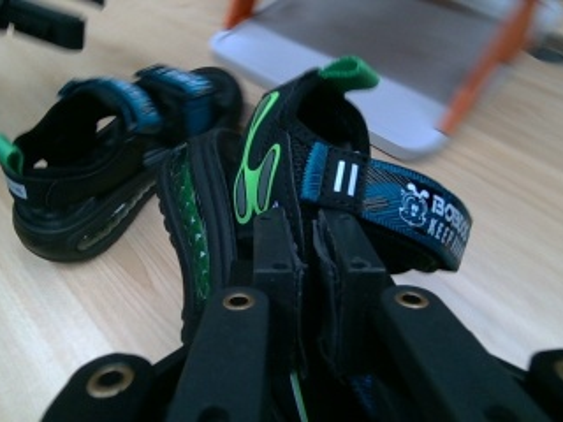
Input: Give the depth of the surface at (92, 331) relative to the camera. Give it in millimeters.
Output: 228 mm.
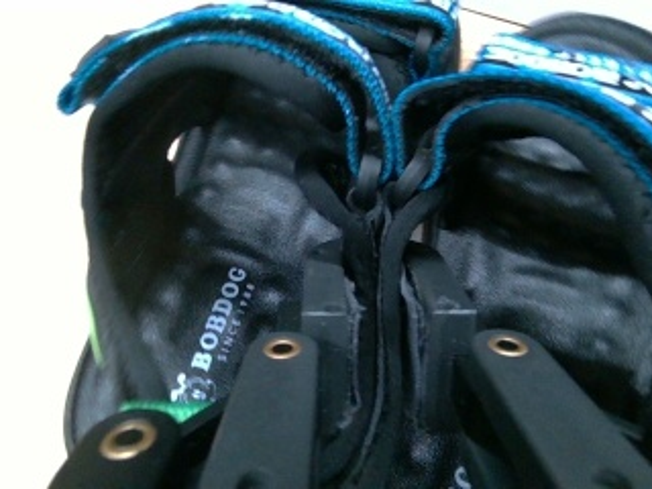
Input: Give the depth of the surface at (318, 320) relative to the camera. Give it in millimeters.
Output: 74 mm.
